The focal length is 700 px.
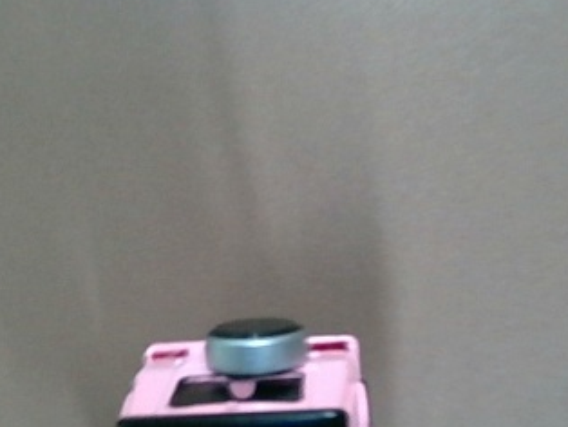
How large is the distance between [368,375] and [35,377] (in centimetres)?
8.5

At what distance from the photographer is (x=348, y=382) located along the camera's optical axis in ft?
0.437

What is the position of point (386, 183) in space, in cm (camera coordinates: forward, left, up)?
(17.5, -2.5, 0.7)

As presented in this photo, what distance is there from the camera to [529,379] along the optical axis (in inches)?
6.86

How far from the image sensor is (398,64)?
17.6 centimetres

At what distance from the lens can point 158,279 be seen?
177 mm

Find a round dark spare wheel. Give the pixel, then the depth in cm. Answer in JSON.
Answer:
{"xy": [257, 341], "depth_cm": 13.4}

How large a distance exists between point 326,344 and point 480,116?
0.228ft

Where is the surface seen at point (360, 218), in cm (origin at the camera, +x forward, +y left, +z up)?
(17.6, -1.9, -0.1)

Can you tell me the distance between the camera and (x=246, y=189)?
0.579 ft

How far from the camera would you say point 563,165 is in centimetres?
17.4

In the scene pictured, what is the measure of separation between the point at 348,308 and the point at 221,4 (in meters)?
0.081

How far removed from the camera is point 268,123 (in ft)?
0.579

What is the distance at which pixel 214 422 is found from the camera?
0.123m
